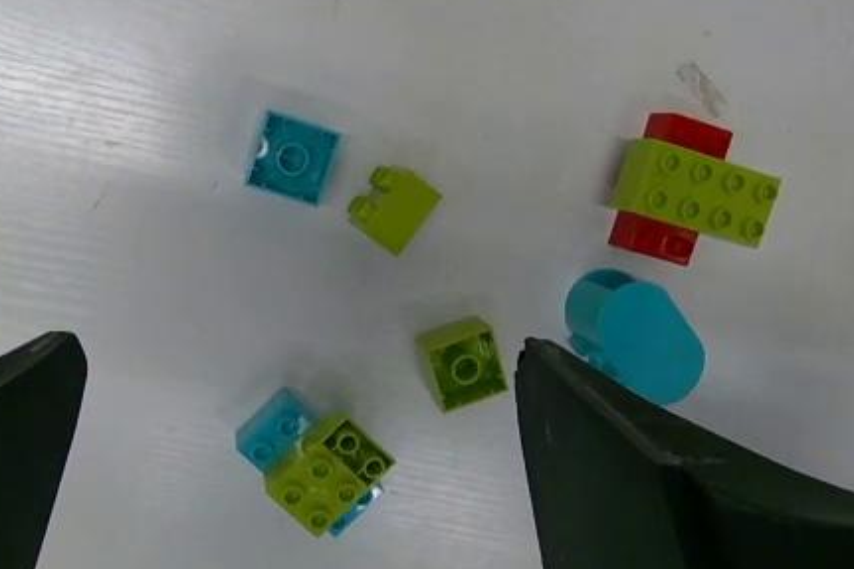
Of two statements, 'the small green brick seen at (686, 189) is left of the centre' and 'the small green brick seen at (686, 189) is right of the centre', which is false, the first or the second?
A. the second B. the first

B.

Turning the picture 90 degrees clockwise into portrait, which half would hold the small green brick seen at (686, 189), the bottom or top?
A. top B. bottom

B.

